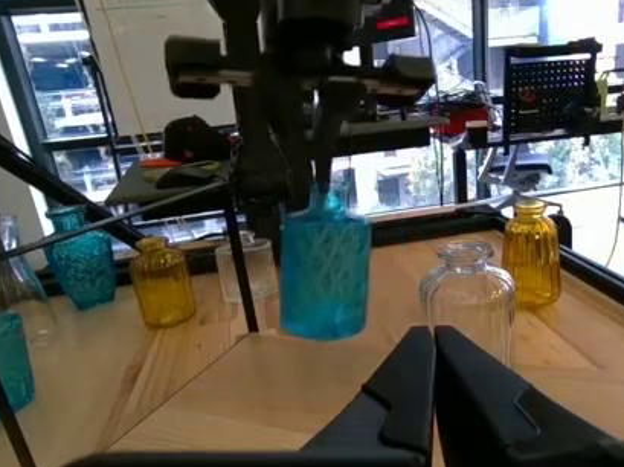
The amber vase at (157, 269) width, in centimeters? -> Around 5.9 centimeters, I'd say.
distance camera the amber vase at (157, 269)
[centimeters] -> 56.2 centimeters.
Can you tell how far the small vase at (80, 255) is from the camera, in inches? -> It's 24.3 inches away.
